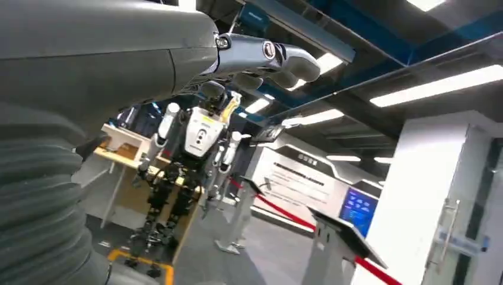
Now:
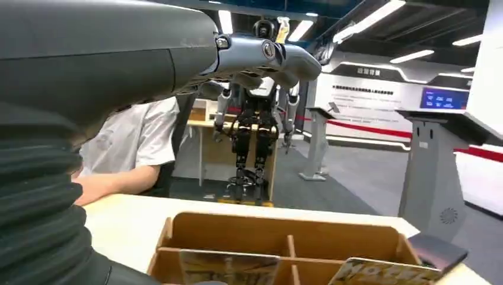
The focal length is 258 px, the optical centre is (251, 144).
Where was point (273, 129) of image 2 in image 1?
[197, 189]
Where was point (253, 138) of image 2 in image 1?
[174, 193]
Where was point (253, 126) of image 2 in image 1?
[178, 181]
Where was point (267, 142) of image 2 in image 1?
[186, 202]
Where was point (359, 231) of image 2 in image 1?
out of view
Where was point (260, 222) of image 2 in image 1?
out of view
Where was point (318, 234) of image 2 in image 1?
out of view
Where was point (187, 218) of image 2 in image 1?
out of view
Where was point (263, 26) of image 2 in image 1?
[217, 93]
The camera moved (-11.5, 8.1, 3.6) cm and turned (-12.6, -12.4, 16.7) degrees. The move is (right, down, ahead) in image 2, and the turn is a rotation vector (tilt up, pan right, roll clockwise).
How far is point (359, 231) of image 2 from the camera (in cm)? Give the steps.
Same point in image 1: out of view, so can't triangulate
Depth: about 22.1 cm
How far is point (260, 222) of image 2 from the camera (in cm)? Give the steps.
Same point in image 1: out of view, so can't triangulate
Depth: about 21.4 cm
